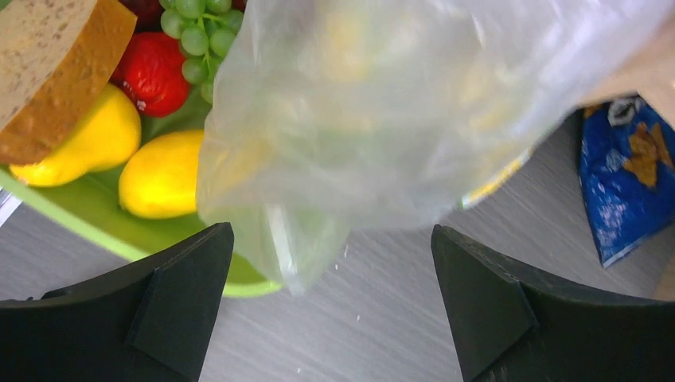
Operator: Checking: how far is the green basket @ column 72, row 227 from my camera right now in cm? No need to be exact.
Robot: 21 cm
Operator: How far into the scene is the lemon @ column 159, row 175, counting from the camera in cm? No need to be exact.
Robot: 24 cm
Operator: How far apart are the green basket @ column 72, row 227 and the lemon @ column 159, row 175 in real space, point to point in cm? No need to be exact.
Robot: 6 cm
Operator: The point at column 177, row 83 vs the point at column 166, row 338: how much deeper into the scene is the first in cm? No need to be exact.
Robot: 16 cm
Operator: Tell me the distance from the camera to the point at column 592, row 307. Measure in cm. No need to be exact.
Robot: 6 cm
